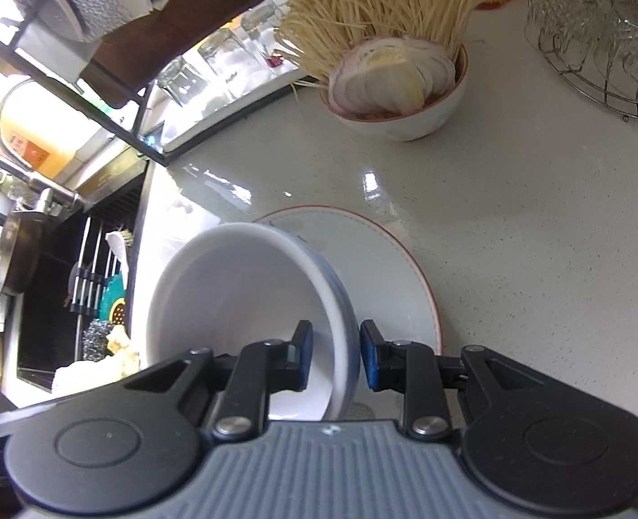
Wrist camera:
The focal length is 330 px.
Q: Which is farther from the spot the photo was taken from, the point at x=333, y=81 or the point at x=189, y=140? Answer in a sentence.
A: I'd go with the point at x=189, y=140.
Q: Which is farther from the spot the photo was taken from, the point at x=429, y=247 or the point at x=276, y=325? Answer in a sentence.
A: I'd go with the point at x=429, y=247.
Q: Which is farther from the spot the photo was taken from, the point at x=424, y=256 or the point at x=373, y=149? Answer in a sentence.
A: I'd go with the point at x=373, y=149.
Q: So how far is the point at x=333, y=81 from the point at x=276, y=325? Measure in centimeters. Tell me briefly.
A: Roughly 15.4 centimetres in a straight line.
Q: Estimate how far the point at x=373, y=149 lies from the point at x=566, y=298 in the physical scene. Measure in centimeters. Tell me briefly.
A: About 20.1 centimetres, straight-line.
